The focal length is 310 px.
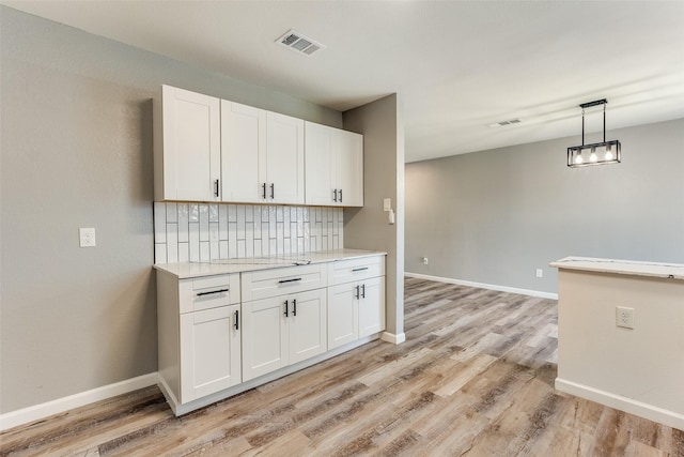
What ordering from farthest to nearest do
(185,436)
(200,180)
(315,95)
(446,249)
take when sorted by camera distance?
(446,249) > (315,95) > (200,180) > (185,436)

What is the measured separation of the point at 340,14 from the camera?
1.93 metres

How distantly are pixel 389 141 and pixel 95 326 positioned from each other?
293 centimetres

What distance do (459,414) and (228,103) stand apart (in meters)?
2.80

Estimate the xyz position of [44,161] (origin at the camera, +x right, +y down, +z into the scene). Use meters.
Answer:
(-1.92, -0.43, 2.01)

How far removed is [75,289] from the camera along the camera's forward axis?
211cm

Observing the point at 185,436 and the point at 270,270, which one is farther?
the point at 270,270

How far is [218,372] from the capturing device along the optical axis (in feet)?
7.03

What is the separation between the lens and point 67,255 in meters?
2.09

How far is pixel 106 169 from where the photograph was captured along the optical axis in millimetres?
2230

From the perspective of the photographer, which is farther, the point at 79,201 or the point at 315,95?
the point at 315,95

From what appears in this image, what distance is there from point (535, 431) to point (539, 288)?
3.78 metres

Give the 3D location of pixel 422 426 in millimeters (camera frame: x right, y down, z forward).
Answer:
(501, 1227, 1937)

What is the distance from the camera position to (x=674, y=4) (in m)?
1.85

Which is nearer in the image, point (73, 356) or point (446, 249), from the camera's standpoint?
point (73, 356)

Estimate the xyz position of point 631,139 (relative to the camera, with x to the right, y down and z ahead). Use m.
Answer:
(3.94, -1.21, 4.26)

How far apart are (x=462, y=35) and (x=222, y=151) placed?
76.0 inches

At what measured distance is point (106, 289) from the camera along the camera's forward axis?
2.22m

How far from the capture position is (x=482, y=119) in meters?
3.94

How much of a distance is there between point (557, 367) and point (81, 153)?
13.0 feet

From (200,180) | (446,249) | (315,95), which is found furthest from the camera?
(446,249)

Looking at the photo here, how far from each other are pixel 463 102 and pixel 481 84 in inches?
17.5

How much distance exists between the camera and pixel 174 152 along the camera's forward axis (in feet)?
7.32
